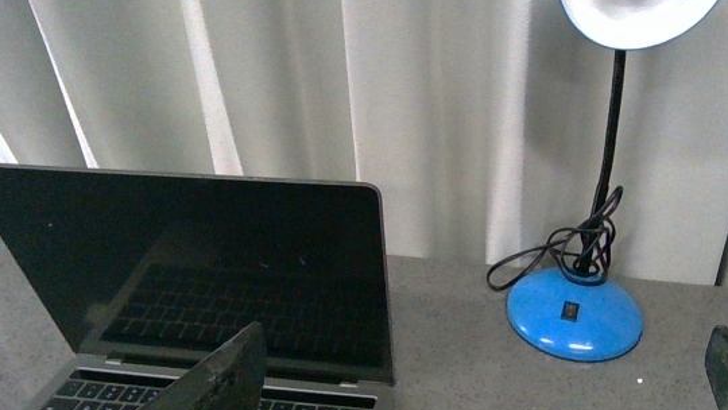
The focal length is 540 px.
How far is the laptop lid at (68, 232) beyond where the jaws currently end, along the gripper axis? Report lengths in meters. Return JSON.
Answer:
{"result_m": 0.270}
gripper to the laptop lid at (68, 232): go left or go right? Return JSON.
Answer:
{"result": "left"}
